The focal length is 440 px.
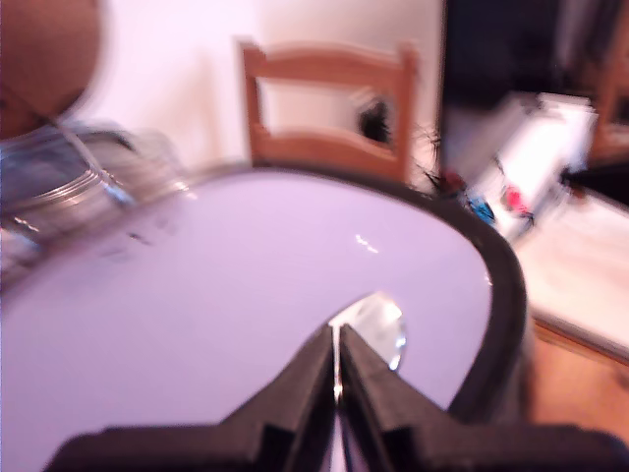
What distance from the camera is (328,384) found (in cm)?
10.8

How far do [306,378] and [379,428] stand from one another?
0.024 m

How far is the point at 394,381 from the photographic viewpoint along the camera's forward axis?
95 mm

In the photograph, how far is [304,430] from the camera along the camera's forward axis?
80 mm

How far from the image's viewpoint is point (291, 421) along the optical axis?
0.080 metres

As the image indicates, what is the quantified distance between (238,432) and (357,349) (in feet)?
0.188

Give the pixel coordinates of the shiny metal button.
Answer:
[382, 321]

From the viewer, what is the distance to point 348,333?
0.123m

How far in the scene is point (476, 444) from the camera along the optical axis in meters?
0.054

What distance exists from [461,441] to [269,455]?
0.025 metres

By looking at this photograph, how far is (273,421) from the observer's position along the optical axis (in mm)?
80

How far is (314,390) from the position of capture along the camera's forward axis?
0.092 meters

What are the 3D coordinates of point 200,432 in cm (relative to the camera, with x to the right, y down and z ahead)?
(-1.5, 2.5, 5.8)

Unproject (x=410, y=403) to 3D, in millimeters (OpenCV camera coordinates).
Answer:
(18, 32, 85)
